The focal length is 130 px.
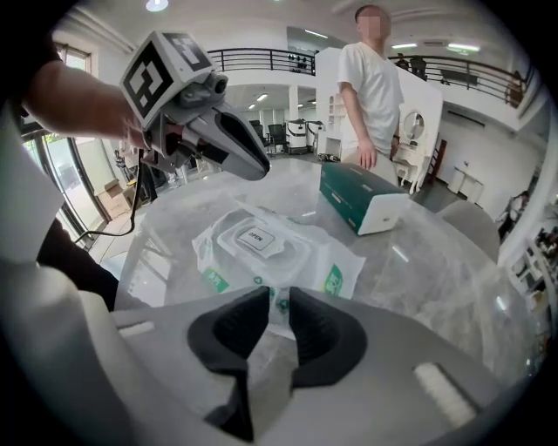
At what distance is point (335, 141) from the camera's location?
3.431 m

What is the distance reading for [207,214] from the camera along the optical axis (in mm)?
296

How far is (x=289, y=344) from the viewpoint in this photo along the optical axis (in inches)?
4.81

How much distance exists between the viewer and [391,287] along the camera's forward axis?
14.2cm

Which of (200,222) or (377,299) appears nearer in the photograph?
(377,299)

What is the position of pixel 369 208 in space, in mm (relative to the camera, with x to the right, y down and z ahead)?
(131, -20, 169)

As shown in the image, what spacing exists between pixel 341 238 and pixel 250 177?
183 millimetres

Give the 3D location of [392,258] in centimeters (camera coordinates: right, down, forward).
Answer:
(19.2, 6.1, 17.8)

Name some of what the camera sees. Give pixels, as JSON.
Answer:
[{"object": "white shirt", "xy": [370, 75]}]

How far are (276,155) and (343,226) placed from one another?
4583 millimetres

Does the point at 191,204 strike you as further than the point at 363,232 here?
Yes

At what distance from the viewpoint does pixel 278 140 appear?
389.6cm

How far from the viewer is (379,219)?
0.184 m

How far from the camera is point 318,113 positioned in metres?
3.837

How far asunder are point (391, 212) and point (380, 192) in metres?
0.046

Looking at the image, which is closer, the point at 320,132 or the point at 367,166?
the point at 367,166

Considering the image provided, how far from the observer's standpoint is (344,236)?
223 mm

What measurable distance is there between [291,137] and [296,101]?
1.631 meters
